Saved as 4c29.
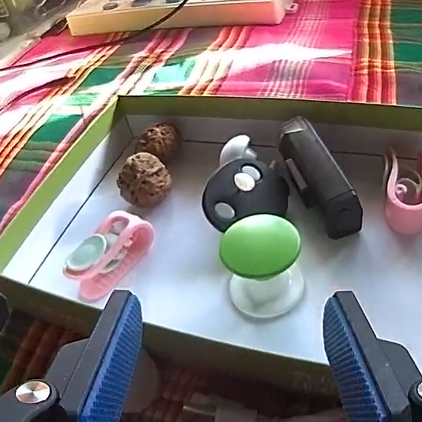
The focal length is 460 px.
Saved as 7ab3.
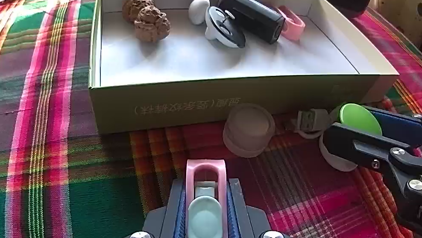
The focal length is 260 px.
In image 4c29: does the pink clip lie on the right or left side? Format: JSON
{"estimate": "left"}
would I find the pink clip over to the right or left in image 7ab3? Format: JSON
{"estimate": "right"}
